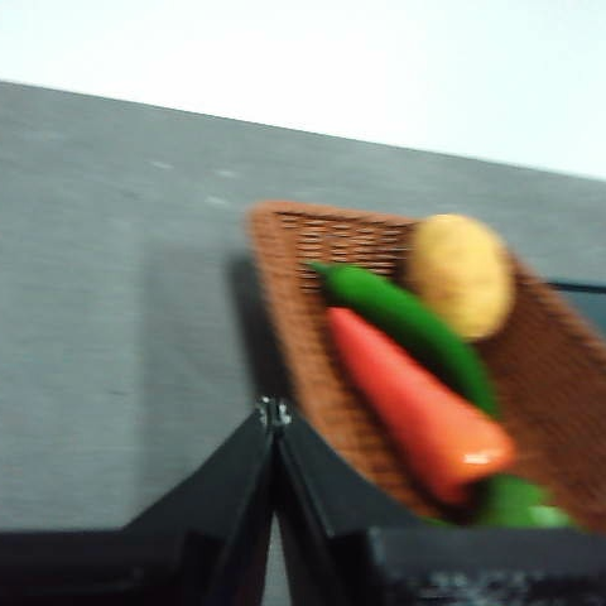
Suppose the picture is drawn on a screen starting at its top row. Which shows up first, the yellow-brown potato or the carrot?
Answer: the yellow-brown potato
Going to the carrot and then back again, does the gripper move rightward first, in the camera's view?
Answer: yes
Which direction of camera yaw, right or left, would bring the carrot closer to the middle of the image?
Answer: right
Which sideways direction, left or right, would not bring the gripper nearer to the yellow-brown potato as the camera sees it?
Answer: left
